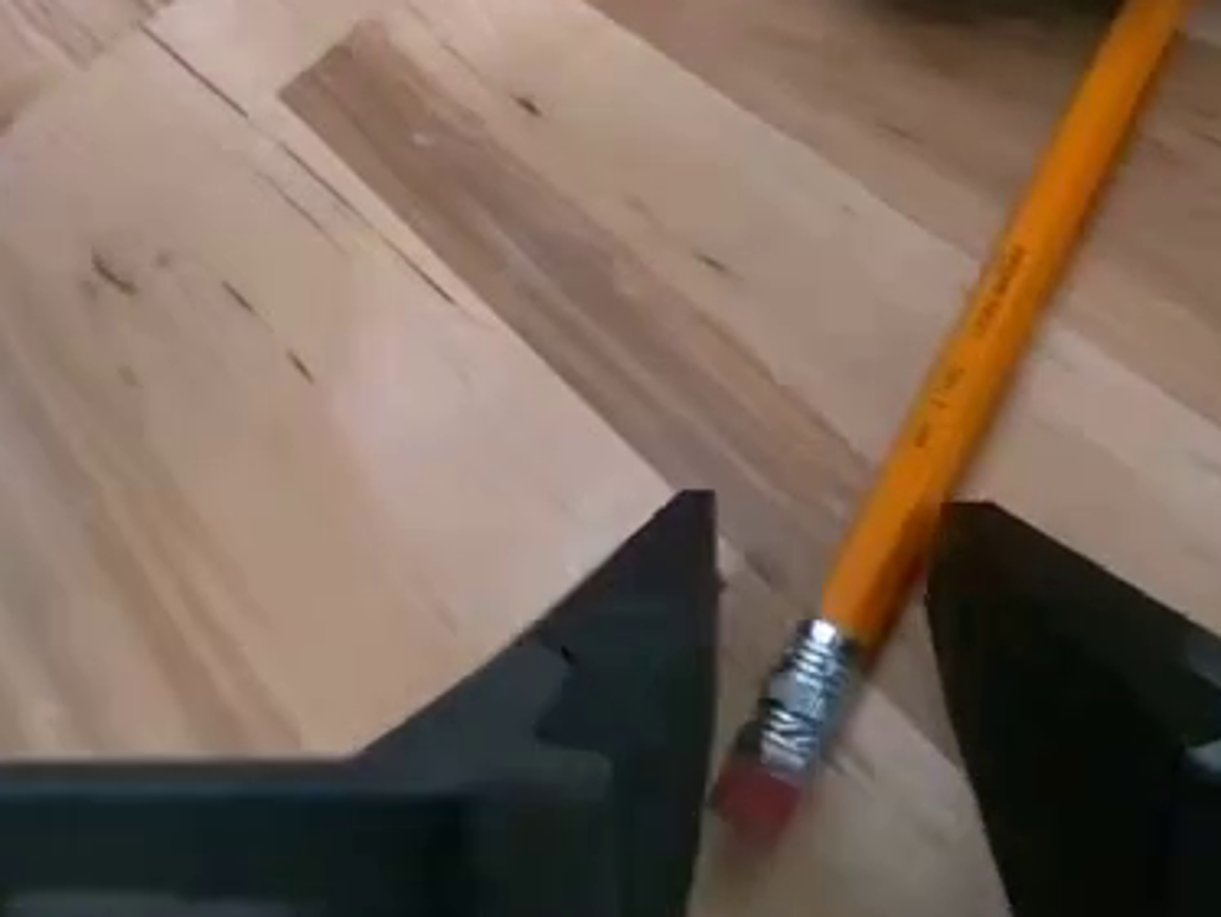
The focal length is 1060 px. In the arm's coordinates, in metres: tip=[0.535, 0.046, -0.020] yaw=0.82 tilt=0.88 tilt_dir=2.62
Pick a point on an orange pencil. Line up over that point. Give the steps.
Orange pencil: pixel (997, 327)
Spot straight below the gripper: (841, 527)
Offset right in the image ≈ 0.018 m
Offset up in the image ≈ 0.011 m
Image right, in the arm's axes = (cos(yaw), sin(yaw)) = (cos(0.82), sin(0.82)) = (0.682, 0.731)
Image up, in the arm's axes = (-sin(yaw), cos(yaw)) = (-0.731, 0.682)
Move = offset right × image right + offset up × image up = 0.018 × (0.682, 0.731) + 0.011 × (-0.731, 0.682) = (0.004, 0.021) m
Target = tip + move = (0.535, 0.046) + (0.004, 0.021) = (0.539, 0.067) m
Distance to move = √(0.004² + 0.021²) = 0.021 m
Lined up already (within 0.02 m)? 0.021 ≥ 0.02, so no
